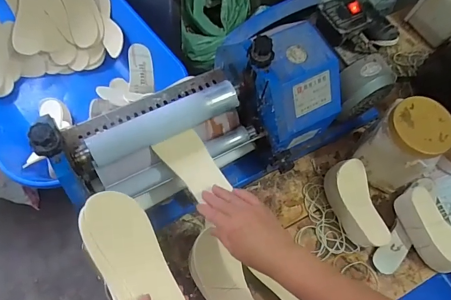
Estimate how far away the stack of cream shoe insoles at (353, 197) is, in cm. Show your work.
Edges: (337, 163), (371, 247)
Physical size: about 18.4 cm
Size in pixels = sqrt((371 - 337)^2 + (247 - 163)^2) = 91 px
Focal length: about 350 px
Depth = focal length * physical size / size in pixels = 350 * 18.4 / 91 = 70.8 cm
